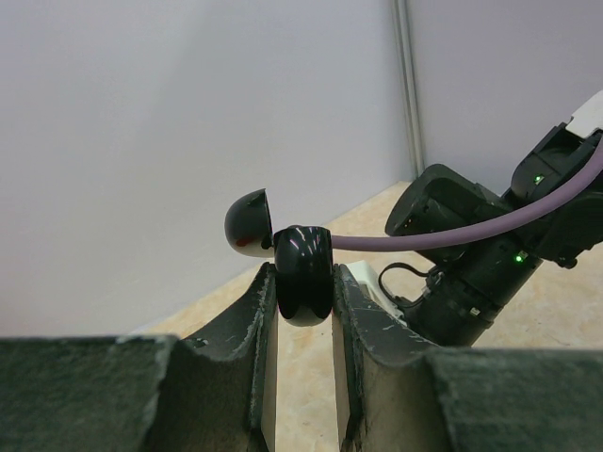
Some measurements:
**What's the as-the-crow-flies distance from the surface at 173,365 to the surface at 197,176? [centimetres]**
The vector from the surface at 173,365 to the surface at 197,176 has a length of 64.7 cm.

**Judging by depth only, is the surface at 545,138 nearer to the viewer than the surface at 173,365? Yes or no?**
no

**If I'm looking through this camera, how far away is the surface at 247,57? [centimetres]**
The z-distance from the camera to the surface at 247,57 is 65.6 cm.

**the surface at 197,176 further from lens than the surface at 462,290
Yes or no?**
yes

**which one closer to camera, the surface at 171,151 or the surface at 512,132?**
The nearer to the camera, of the surface at 171,151 and the surface at 512,132, is the surface at 171,151.

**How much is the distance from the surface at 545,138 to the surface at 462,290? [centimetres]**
Straight-line distance, the surface at 545,138 to the surface at 462,290: 13.5 cm.

